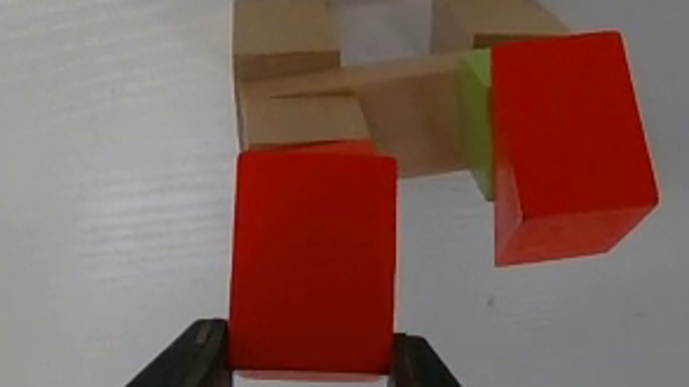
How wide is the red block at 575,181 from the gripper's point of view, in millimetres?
Roughly 27mm.
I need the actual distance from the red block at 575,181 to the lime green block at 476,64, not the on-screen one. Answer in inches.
Roughly 1.3in.
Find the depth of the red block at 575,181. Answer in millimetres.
Roughly 165mm.
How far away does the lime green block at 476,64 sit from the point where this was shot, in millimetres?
Roughly 182mm.
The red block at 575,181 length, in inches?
Roughly 1.7in.
